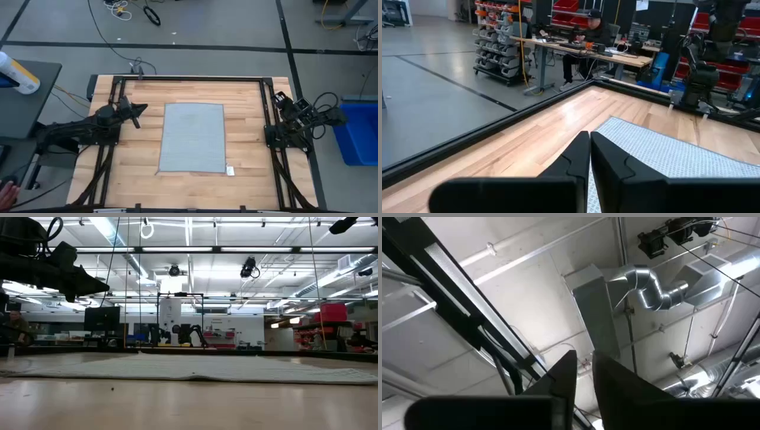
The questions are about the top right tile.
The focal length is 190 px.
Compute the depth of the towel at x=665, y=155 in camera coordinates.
about 15.9 inches

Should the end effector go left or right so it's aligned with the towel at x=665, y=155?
right

